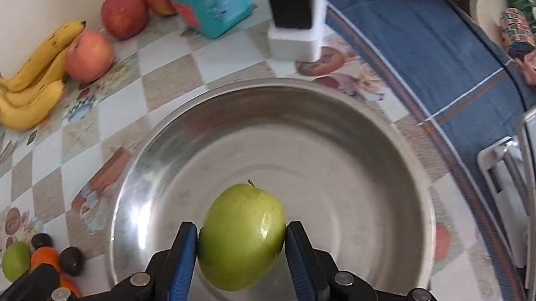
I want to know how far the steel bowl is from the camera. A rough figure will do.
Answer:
152 millimetres.
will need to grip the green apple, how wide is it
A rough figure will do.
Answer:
36 millimetres.
